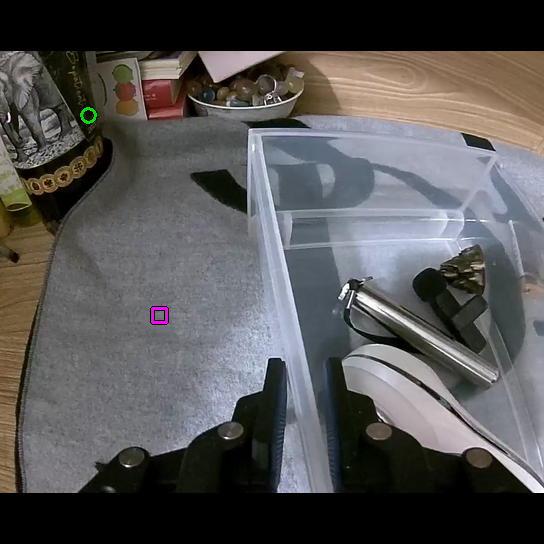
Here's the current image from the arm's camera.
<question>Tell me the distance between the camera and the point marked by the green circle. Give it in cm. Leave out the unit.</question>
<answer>16.6</answer>
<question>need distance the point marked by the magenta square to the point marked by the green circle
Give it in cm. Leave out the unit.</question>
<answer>13.6</answer>
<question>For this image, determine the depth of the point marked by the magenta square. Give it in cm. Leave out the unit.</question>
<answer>17.2</answer>
